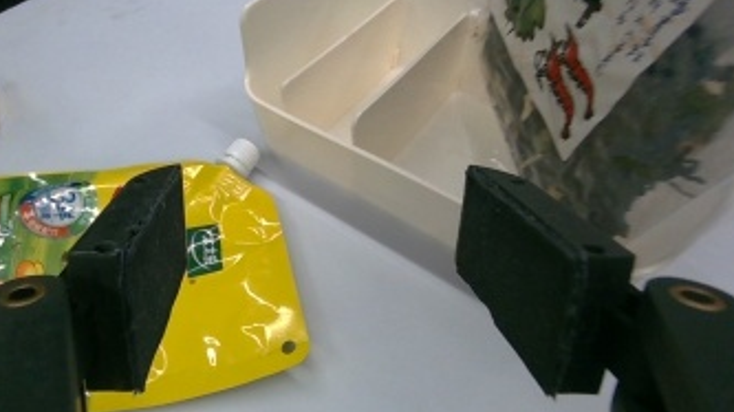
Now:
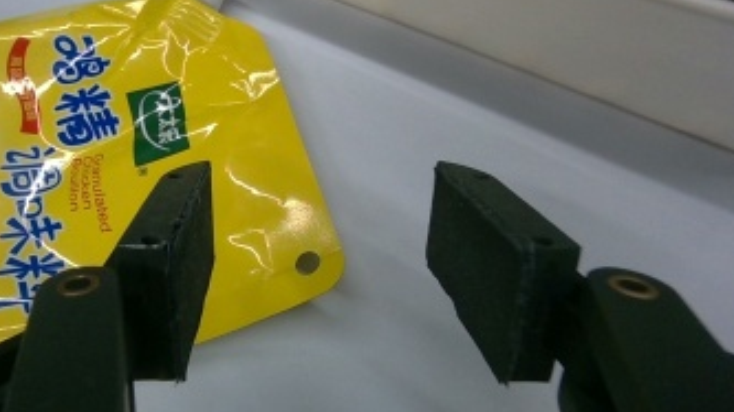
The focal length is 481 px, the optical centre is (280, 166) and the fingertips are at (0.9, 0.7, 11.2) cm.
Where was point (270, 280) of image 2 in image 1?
[265, 356]
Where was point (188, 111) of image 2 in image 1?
[223, 244]
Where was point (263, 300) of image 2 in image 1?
[259, 368]
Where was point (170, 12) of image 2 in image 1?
[218, 179]
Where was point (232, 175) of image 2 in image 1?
[247, 288]
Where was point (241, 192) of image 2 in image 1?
[252, 300]
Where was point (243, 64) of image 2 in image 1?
[260, 217]
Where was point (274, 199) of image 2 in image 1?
[272, 306]
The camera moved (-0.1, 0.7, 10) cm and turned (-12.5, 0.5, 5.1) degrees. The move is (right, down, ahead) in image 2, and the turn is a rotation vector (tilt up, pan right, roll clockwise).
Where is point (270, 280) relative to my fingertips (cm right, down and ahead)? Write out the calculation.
Match in image 1: (265, 356)
Lens distortion: small
Without the rotation = (265, 356) rotated by (12.5, -0.5, -5.1) degrees = (273, 244)
Disparity in y = 244 - 280 = -36 px
Pixels from centre = 244 - 166 = 78 px
Depth = (focal length * move down - pixels from centre * move ahead) / disparity = (481 * 0.7 - 78 * 10) / (-36) = (336.7 - 780) / (-36) = -443.3 / (-36) = 12.3 cm
Right of the camera = (x - centre x) * depth / focal length = (270 - 280) * 12.3 / 481 = -0.3 cm
Down from the camera = (y - centre y) * depth / focal length = (280 - 166) * 12.3 / 481 = 2.9 cm
Offset = (right, down, depth) - fingertips = (-0.3, 2.9, 12.3) - (0.9, 0.7, 11.2) = (-1.2, 2.2, 1.1) cm
Between the fingers? no
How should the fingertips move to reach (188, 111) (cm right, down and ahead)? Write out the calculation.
Match in image 1: (223, 244)
Lens distortion: small
Without the rotation = (223, 244) rotated by (12.5, -0.5, -5.1) degrees = (222, 143)
Disparity in x = 222 - 188 = 34 px
Pixels from centre = 222 - 280 = -58 px
Depth = (focal length * move right - pixels from centre * move ahead) / disparity = (481 * (-0.1) - (-58) * 10) / 34 = (-48.1 - (-580)) / 34 = 531.9 / 34 = 15.6 cm
Right of the camera = (x - centre x) * depth / focal length = (188 - 280) * 15.6 / 481 = -3.0 cm
Down from the camera = (y - centre y) * depth / focal length = (111 - 166) * 15.6 / 481 = -1.8 cm
Offset = (right, down, depth) - fingertips = (-3.0, -1.8, 15.6) - (0.9, 0.7, 11.2) = (-3.9, -2.5, 4.4) cm
Between the fingers? no
